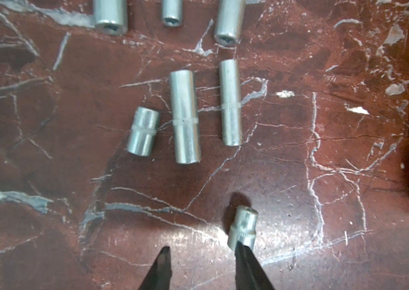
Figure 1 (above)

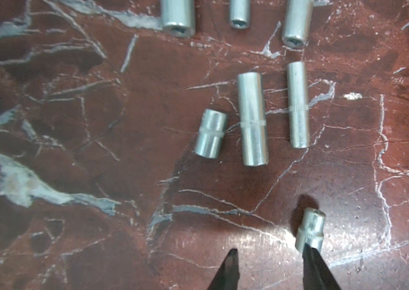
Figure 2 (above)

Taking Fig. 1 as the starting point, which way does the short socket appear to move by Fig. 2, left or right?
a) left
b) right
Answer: b
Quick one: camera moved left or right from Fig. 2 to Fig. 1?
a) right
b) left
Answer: a
